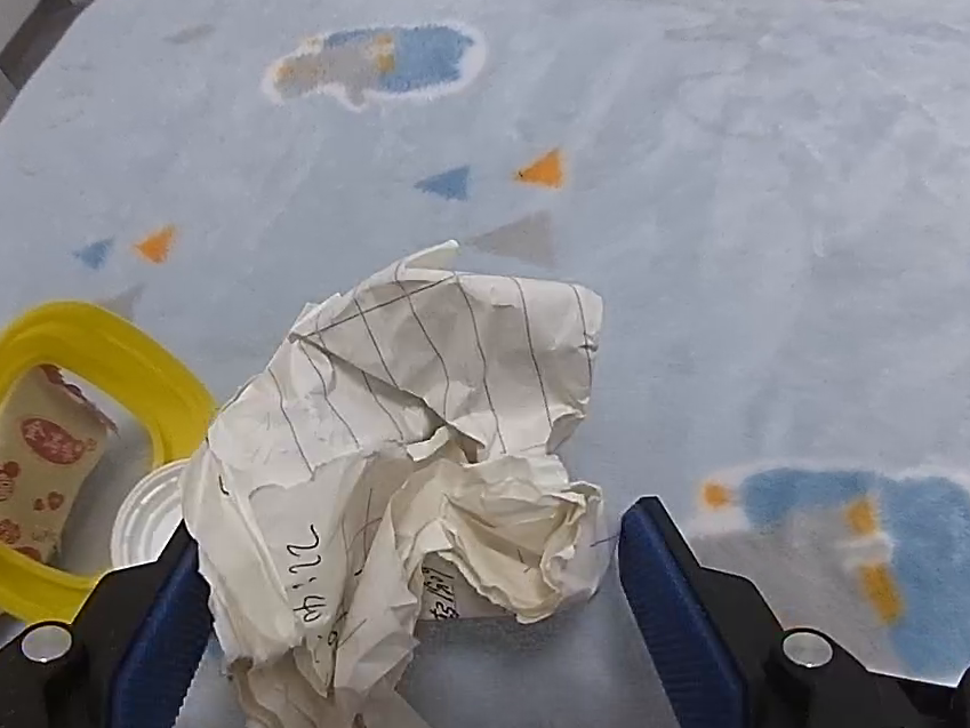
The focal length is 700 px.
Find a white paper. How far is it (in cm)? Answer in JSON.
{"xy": [379, 482], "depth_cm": 10.4}
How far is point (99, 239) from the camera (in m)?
0.244
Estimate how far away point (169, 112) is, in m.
0.283
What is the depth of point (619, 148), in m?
0.205
